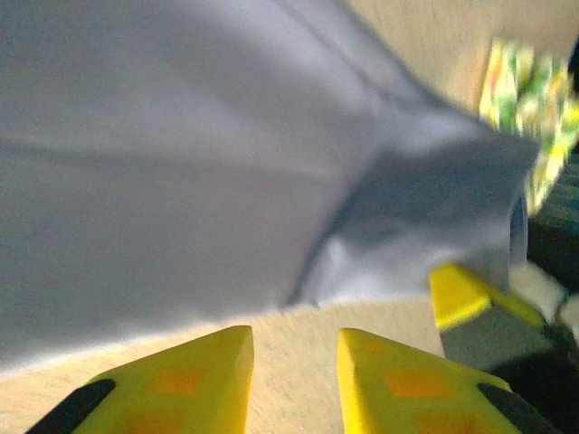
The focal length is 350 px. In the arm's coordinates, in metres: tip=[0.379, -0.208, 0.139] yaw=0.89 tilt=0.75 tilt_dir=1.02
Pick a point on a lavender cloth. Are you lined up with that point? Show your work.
Lavender cloth: pixel (181, 181)
Where the gripper would land if it went straight down: (127, 213)
Gap right in the image ≈ 0.032 m
Gap up in the image ≈ 0.012 m
Image right, in the arm's axes = (cos(yaw), sin(yaw)) = (cos(0.89), sin(0.89)) = (0.629, 0.777)
Image up, in the arm's axes = (-sin(yaw), cos(yaw)) = (-0.777, 0.629)
Move = gap right * image right + gap up * image up = 0.032 * (0.629, 0.777) + 0.012 * (-0.777, 0.629) = (0.011, 0.032) m
Target = tip + move = (0.379, -0.208) + (0.011, 0.032) = (0.390, -0.176) m
Distance to move = sqrt(0.011^2 + 0.032^2) = 0.034 m
Lined up (within 0.02 m)? 0.034 >= 0.02, so no
